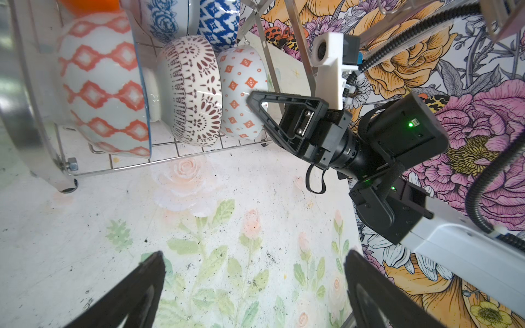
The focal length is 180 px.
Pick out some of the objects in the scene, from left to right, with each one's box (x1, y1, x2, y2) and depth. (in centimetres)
white red patterned bowl: [57, 11, 151, 158]; 11.6 cm
blue white patterned bowl: [119, 0, 200, 43]; 19.4 cm
white brown patterned bowl: [144, 36, 222, 146]; 16.3 cm
blue white patterned bowl: [197, 0, 240, 52]; 22.6 cm

